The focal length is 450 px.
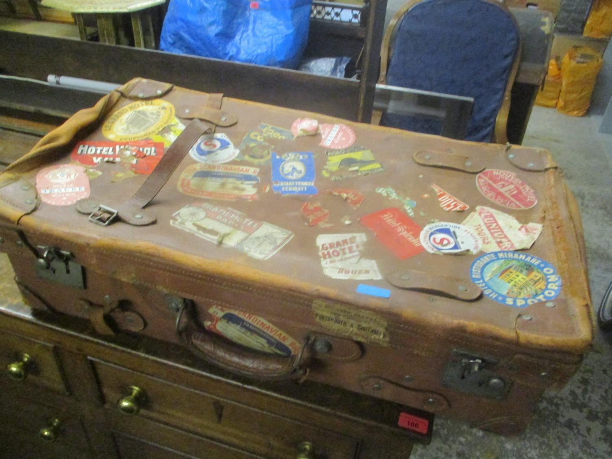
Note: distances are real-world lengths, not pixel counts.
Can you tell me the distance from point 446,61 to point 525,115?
1.27 ft

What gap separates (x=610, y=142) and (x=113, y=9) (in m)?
2.66

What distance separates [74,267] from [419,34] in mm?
1488

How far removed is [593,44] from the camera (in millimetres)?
2834

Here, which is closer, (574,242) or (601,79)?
(574,242)

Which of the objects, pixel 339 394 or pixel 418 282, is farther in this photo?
pixel 339 394

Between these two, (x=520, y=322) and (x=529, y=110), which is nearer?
(x=520, y=322)

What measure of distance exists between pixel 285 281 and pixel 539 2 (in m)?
2.88

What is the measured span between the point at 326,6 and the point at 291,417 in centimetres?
144

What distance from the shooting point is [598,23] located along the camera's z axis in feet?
9.06

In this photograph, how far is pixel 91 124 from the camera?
2.89 feet

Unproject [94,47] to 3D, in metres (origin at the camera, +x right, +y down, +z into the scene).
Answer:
(-0.62, -0.53, 1.34)

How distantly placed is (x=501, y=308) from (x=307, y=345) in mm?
279

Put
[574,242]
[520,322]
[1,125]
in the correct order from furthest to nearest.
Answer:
[1,125] > [574,242] > [520,322]

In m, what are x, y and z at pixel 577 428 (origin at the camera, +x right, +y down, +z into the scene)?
(0.71, 0.52, 1.19)

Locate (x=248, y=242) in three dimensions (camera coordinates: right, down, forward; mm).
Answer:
(-87, 21, 694)

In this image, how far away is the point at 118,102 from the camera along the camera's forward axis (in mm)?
956

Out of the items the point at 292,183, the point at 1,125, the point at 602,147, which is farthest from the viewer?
the point at 602,147

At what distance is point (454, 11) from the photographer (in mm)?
1658

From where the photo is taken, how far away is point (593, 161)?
242cm

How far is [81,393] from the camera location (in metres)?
0.96

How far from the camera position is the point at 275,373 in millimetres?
700

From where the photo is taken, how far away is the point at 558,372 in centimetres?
59
